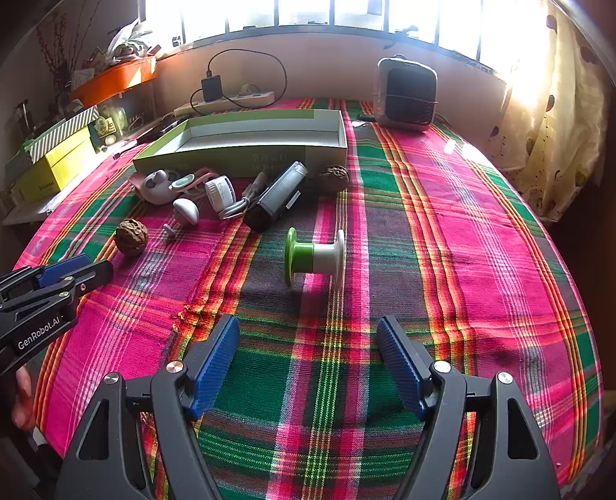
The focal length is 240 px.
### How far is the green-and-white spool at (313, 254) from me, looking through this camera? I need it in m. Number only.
0.126

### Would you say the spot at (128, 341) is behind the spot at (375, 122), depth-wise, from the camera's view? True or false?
false

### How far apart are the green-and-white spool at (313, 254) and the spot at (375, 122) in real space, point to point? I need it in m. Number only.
0.373

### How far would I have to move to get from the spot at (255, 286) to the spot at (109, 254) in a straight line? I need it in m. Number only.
0.150

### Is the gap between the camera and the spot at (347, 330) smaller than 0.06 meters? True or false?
false

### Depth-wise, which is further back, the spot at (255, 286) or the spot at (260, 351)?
spot at (255, 286)

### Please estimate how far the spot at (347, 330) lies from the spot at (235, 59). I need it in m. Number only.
0.696

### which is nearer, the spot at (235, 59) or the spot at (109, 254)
spot at (109, 254)

